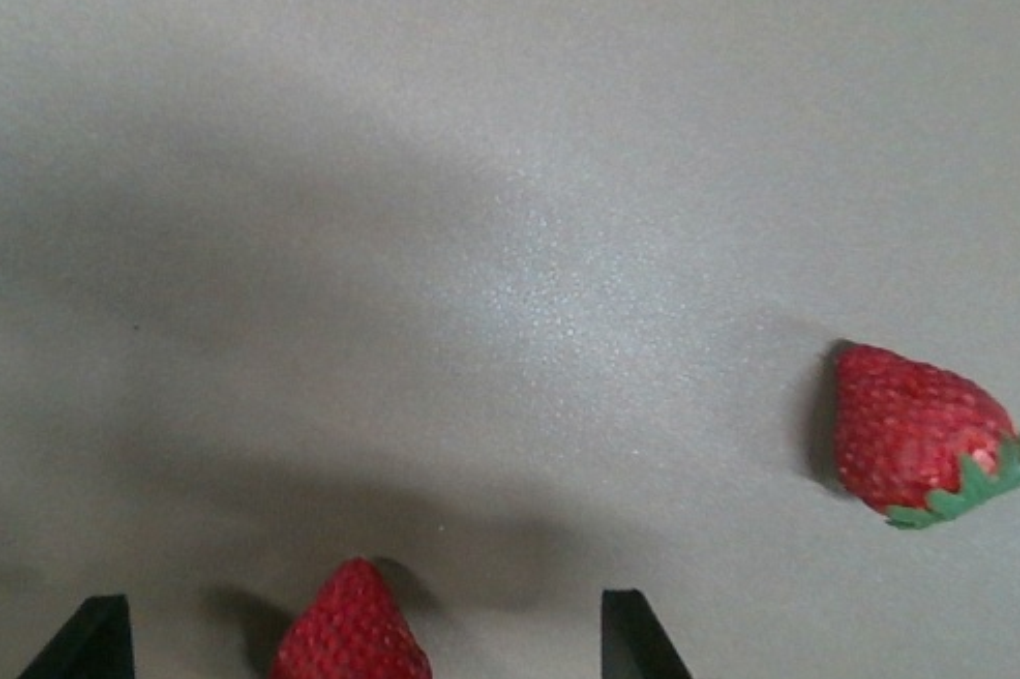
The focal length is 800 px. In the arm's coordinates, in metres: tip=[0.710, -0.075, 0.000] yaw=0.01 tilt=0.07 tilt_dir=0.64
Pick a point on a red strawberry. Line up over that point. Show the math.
Red strawberry: pixel (927, 448)
Going straight down, the gripper lands at: (368, 609)
Gap right in the picture ~ 0.101 m
Gap up in the picture ~ 0.036 m
Picture right, in the arm's axes = (cos(yaw), sin(yaw)) = (cos(0.01), sin(0.01)) = (1.000, 0.010)
Picture up, in the arm's axes = (-sin(yaw), cos(yaw)) = (-0.010, 1.000)
Move = gap right * picture right + gap up * picture up = 0.101 * (1.000, 0.010) + 0.036 * (-0.010, 1.000) = (0.101, 0.037) m
Target = tip + move = (0.710, -0.075) + (0.101, 0.037) = (0.811, -0.038) m
Distance to move = sqrt(0.101**2 + 0.037**2) = 0.108 m
Lined up before the move (within 0.02 m)? 0.108 >= 0.02, so no
